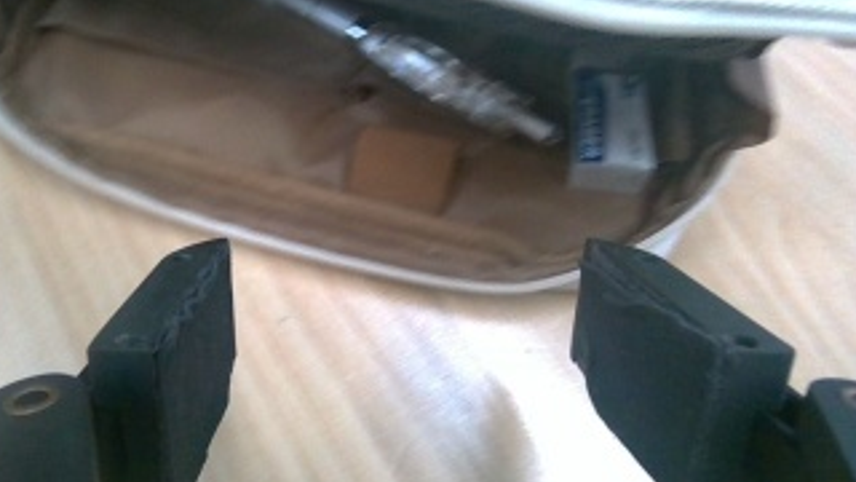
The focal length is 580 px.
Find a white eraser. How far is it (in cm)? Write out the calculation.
Pixel: (605, 127)
Edge pixels: (574, 128), (652, 131)
Apparent size = √((652 − 574)² + (131 − 128)²) = 78 px
Actual size ≈ 1.9 cm
Distance from the camera = focal length × actual size / apparent size = 580 × 1.9 / 78 = 14.1 cm
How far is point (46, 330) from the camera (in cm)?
15.2
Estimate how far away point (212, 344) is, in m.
0.09
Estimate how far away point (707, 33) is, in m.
0.10
